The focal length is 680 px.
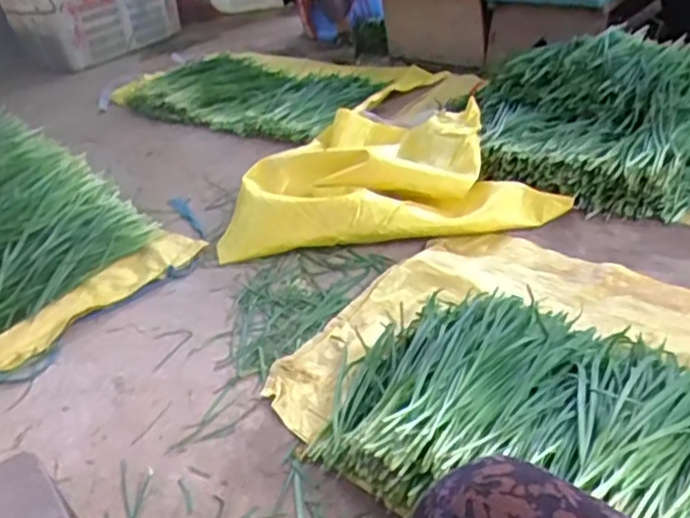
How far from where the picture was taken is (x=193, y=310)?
46.86 inches

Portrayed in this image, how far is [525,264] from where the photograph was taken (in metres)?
1.21

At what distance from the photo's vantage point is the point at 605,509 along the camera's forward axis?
0.39 metres

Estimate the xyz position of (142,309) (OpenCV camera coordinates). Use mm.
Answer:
(-357, 89, 1206)

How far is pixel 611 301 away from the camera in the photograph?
3.582 feet

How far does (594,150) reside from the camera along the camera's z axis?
134.0 cm

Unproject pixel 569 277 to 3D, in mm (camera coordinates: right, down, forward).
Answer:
(383, 31, 1168)

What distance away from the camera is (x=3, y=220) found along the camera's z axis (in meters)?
1.27

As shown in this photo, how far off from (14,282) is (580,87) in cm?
120.6

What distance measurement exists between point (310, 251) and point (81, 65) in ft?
5.42

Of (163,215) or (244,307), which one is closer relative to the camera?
(244,307)

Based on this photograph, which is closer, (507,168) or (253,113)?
(507,168)

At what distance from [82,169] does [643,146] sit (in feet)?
3.62

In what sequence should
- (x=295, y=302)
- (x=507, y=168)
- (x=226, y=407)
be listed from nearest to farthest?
(x=226, y=407)
(x=295, y=302)
(x=507, y=168)

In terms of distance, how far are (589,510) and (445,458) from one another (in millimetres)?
376

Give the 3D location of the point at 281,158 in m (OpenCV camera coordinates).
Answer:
(-0.127, -0.200, 1.357)

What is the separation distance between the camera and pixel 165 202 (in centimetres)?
152.7

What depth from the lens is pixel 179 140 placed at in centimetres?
176.9

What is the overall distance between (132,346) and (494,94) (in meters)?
0.95

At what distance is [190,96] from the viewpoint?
1.83 meters

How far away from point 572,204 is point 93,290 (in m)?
0.91

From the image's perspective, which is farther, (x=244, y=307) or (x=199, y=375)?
(x=244, y=307)

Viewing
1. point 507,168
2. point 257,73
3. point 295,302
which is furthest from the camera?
point 257,73
